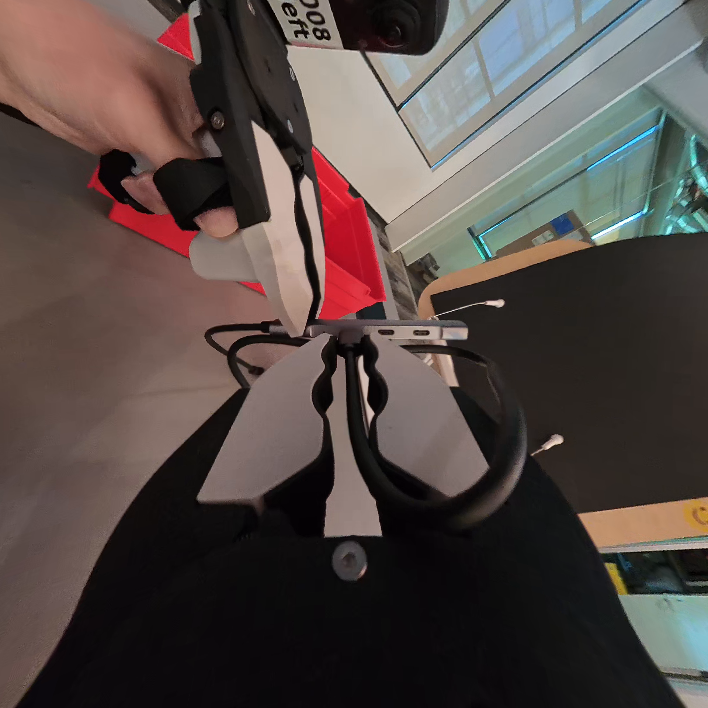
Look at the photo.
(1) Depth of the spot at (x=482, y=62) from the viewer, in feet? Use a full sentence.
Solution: Measured from the camera, the spot at (x=482, y=62) is 8.0 feet away.
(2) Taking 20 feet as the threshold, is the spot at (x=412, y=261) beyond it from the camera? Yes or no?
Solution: no
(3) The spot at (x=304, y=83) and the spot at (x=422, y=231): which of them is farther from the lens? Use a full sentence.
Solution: Comparing how far the spot at (x=304, y=83) and the spot at (x=422, y=231) are from the camera, the farther is the spot at (x=422, y=231).
